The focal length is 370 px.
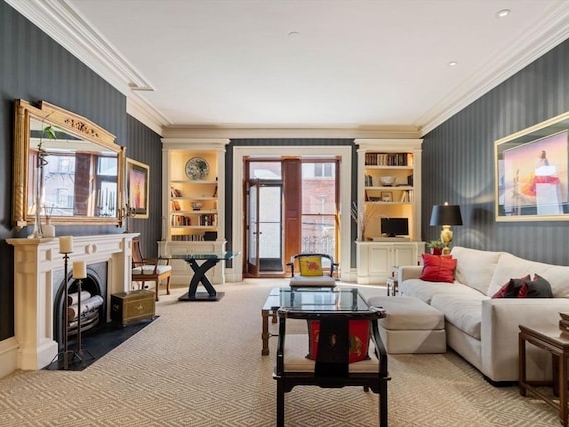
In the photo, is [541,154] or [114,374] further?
[541,154]

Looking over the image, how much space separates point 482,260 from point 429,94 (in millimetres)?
2477

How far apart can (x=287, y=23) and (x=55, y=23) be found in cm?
202

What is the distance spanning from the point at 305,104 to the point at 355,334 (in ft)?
14.2

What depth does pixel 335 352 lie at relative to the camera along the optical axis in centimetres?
198

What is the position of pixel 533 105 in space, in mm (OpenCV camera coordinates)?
(2505, -1086, 3611)

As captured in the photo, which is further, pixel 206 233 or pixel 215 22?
pixel 206 233

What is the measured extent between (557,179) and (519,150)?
65 cm

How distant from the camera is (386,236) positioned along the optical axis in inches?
275

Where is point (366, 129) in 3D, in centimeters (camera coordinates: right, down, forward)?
(157, -160, 697)

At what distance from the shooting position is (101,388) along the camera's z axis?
266 cm

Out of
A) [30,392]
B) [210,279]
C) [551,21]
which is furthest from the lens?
[210,279]

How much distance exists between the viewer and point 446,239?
5.28m

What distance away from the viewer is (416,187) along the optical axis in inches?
273

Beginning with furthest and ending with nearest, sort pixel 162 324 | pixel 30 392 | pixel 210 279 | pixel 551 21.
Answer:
pixel 210 279, pixel 162 324, pixel 551 21, pixel 30 392

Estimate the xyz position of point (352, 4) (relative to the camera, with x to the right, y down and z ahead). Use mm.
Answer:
(567, -1736, 3035)

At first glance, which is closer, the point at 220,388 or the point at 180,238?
the point at 220,388

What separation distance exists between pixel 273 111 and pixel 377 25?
9.38 ft

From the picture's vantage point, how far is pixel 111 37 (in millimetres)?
3683

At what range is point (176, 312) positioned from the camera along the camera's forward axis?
15.9 ft

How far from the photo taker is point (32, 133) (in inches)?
121

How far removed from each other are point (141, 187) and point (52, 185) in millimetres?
2736

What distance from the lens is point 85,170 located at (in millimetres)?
3813
